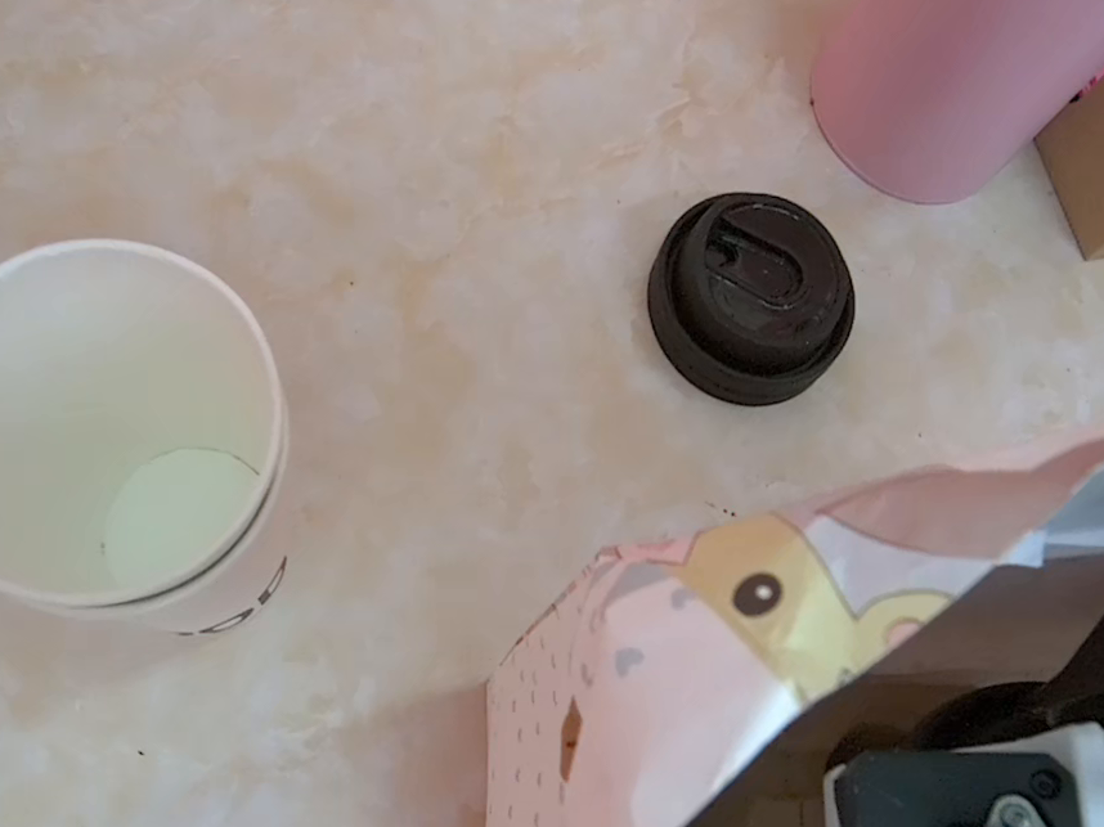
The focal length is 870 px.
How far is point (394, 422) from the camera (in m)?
0.35
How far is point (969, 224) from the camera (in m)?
0.42
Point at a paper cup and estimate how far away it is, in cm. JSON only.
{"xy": [92, 399], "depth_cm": 26.5}
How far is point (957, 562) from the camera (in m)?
0.10
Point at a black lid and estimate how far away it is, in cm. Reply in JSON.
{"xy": [753, 281], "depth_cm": 36.6}
